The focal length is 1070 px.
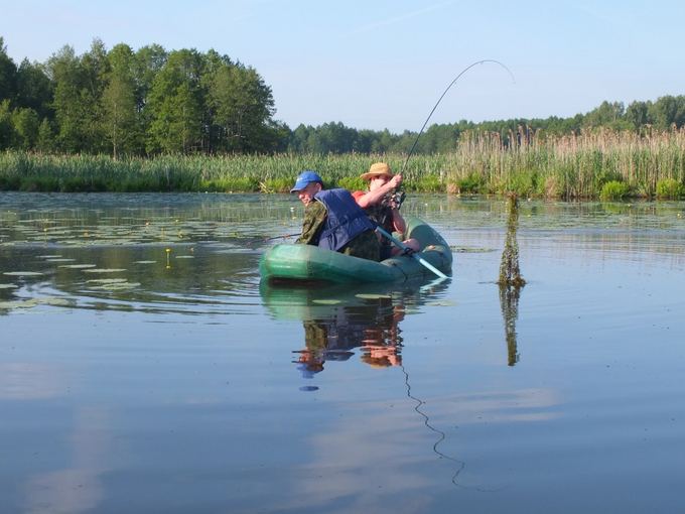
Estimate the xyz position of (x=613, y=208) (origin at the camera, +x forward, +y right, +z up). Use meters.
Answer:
(22.95, 5.82, 1.05)

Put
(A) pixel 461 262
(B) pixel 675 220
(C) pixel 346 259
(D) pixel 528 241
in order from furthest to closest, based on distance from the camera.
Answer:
(B) pixel 675 220 → (D) pixel 528 241 → (A) pixel 461 262 → (C) pixel 346 259

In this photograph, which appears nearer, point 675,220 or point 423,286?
point 423,286

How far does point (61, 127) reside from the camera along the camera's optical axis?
233 ft

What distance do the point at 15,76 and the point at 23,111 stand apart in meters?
9.88

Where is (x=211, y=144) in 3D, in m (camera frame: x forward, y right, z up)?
(75.50, -9.27, 7.92)

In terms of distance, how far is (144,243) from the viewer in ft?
47.5

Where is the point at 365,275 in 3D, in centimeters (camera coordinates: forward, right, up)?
(963, 20, -17)

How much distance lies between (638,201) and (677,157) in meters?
1.75

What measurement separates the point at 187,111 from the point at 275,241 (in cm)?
5709

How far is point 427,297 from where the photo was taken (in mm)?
9094

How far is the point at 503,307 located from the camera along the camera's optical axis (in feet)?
27.7

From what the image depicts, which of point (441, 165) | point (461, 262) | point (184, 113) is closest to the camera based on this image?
point (461, 262)

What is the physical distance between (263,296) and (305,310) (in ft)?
2.89

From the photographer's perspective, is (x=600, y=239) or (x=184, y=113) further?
(x=184, y=113)

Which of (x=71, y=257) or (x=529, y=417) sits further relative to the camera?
(x=71, y=257)

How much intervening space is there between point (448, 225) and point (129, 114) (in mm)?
57088

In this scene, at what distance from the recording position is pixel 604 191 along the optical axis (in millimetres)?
27219

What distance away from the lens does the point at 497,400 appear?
5.05 meters

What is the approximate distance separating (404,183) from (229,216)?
1425 cm

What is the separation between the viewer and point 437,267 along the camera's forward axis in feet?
35.0

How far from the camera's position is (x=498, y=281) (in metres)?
10.1

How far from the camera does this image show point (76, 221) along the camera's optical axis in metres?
19.7
